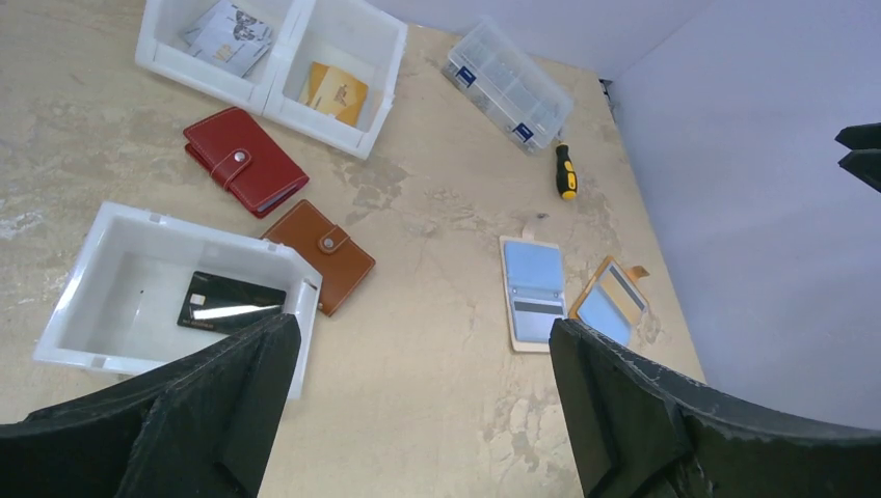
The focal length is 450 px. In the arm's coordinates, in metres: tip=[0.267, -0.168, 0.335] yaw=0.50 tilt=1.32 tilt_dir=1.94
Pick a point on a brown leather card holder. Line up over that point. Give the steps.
Brown leather card holder: pixel (303, 230)
Going straight down, the gripper lands at: (269, 414)
Gap right in the image ~ 0.001 m
Gap up in the image ~ 0.176 m
Image right, in the arm's axes = (cos(yaw), sin(yaw)) = (cos(0.50), sin(0.50)) = (0.878, 0.479)
Image up, in the arm's axes = (-sin(yaw), cos(yaw)) = (-0.479, 0.878)
Move = gap right * image right + gap up * image up = 0.001 * (0.878, 0.479) + 0.176 * (-0.479, 0.878) = (-0.083, 0.155) m
Target = tip + move = (0.267, -0.168) + (-0.083, 0.155) = (0.184, -0.013) m
Distance to move = sqrt((-0.083)**2 + 0.155**2) = 0.176 m
Already lined up (within 0.02 m)? 0.176 >= 0.02, so no
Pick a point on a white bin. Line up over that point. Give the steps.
White bin: pixel (114, 332)
Going straight down, the gripper lands at: (269, 414)
Gap right in the image ~ -0.133 m
Gap up in the image ~ 0.057 m
Image right, in the arm's axes = (cos(yaw), sin(yaw)) = (cos(0.50), sin(0.50)) = (0.878, 0.479)
Image up, in the arm's axes = (-sin(yaw), cos(yaw)) = (-0.479, 0.878)
Move = gap right * image right + gap up * image up = -0.133 * (0.878, 0.479) + 0.057 * (-0.479, 0.878) = (-0.144, -0.014) m
Target = tip + move = (0.267, -0.168) + (-0.144, -0.014) = (0.123, -0.182) m
Distance to move = sqrt((-0.144)**2 + (-0.014)**2) = 0.145 m
Already lined up (within 0.02 m)? 0.145 >= 0.02, so no
